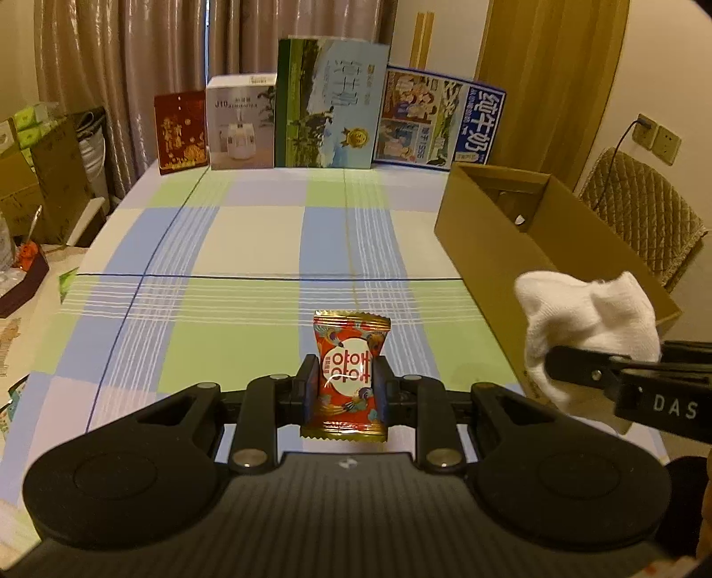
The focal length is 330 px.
pixel column 355, row 371 depth estimate: 132 mm.
range offset pixel column 520, row 130 behind pixel column 236, row 398: 631 mm.
estimated depth of pixel column 257, row 161: 591 mm.
